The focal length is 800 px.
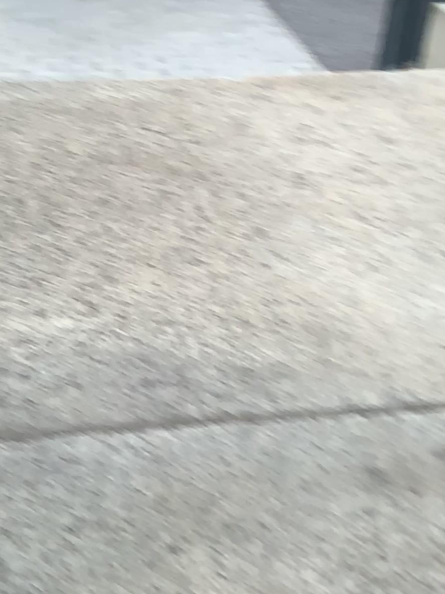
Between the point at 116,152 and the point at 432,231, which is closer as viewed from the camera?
the point at 432,231

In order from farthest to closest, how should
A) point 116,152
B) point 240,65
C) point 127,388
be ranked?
1. point 240,65
2. point 116,152
3. point 127,388

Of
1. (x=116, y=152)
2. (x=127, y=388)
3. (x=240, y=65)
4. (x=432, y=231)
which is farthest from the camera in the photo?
(x=240, y=65)

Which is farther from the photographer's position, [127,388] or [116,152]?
[116,152]

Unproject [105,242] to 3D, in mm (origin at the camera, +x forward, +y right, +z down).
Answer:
(2645, -392, -182)

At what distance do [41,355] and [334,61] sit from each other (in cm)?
285

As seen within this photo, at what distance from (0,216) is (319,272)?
1122mm

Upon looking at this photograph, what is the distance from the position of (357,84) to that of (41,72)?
158 cm

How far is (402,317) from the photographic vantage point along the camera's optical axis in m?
2.39

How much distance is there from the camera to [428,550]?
1750mm

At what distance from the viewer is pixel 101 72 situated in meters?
3.91

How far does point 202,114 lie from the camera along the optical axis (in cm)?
358

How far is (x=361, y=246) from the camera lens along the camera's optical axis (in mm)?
2705

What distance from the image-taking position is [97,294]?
7.86ft

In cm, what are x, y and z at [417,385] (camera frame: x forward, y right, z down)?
(215, 51, 23)

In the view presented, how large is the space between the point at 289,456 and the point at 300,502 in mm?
129

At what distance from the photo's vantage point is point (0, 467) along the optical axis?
184 cm

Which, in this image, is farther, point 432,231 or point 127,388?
point 432,231

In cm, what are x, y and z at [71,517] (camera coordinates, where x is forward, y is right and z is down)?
(175, -33, 47)

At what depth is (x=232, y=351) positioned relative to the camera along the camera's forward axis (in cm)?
222

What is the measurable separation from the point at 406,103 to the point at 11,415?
2591 mm

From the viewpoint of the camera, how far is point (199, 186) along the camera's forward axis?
301cm

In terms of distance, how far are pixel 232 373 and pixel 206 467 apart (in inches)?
13.1
